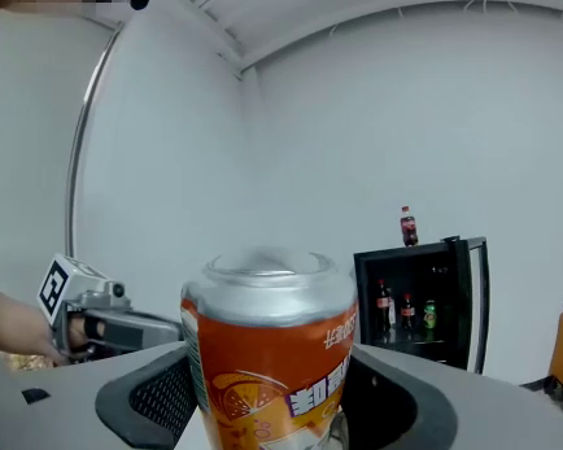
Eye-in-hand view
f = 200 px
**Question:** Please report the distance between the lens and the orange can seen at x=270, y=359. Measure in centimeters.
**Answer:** approximately 6 cm

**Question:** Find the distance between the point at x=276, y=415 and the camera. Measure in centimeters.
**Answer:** approximately 6 cm

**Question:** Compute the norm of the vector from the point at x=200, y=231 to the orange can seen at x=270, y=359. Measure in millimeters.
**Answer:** approximately 908 mm

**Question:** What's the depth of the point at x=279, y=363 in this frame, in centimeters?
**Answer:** approximately 6 cm

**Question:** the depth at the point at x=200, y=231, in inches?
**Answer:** approximately 35 in

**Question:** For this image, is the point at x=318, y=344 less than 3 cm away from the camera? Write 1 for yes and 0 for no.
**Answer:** 0

